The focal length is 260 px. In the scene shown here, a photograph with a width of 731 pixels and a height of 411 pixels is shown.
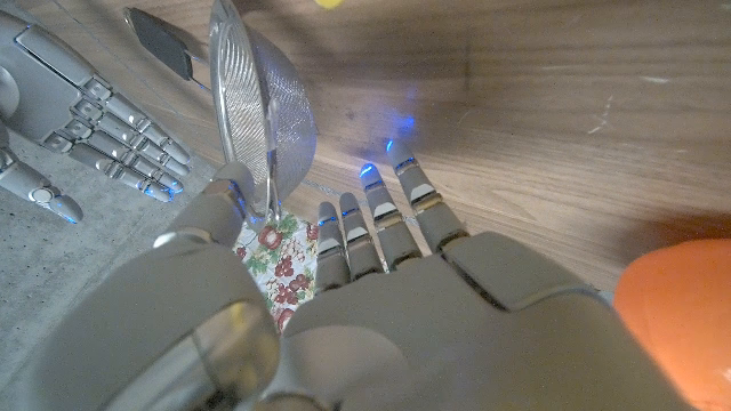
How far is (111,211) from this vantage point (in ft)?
2.041

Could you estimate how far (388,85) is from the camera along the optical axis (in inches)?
6.15

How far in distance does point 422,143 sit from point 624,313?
5.53 inches

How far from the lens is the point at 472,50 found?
11.4 centimetres

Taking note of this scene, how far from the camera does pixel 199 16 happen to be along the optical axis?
0.202 m

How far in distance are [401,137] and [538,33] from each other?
0.332 ft

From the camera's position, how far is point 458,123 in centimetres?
15.2

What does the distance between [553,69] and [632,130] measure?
1.63 inches

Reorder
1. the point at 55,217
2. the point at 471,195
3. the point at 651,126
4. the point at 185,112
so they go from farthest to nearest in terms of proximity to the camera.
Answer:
the point at 55,217, the point at 185,112, the point at 471,195, the point at 651,126

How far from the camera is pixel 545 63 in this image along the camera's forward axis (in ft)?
0.339

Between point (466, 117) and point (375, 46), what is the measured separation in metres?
0.062

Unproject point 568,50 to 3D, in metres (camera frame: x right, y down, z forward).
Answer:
(0.078, -0.056, 0.096)

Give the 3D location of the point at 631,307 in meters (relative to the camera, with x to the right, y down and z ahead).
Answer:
(0.135, 0.044, 0.127)

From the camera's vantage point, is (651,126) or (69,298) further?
(69,298)

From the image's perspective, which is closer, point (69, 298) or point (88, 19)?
point (88, 19)

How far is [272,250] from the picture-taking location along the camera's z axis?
72.2 cm

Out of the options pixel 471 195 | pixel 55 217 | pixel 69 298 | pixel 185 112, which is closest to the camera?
pixel 471 195

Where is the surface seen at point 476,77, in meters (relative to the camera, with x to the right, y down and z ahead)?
(0.056, -0.059, 0.123)

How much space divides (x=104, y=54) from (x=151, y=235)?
434mm

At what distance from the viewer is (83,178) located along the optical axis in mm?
571

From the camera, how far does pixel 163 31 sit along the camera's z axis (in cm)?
23.7

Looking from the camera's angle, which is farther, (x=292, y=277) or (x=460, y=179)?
(x=292, y=277)

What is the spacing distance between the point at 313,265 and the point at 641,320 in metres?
0.585
